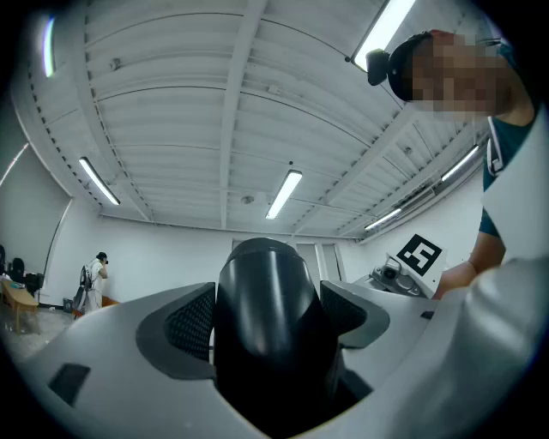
**So how far away from us is the surface at <282, 229> in this picture? I need it in meters.**
3.83

**How far does the camera sit from the surface at <199, 265>? I need it in meters.**
2.76

**what is distance of the surface at <391, 244> to the camera
I need it in meters.**
3.98

**How much further from the camera does the surface at <178, 248> appear to be than the surface at <217, 193>? I need it in meters.**
0.43

**closest to cam between the surface at <373, 153> and the surface at <195, 195>?**
surface at <373, 153>

**What is the direct line distance between the surface at <195, 195> and the surface at <178, 248>? I need it in meters.**
1.51

**How much is the distance from the surface at <217, 193> to the surface at <282, 229>? I need it in meters.**
2.16

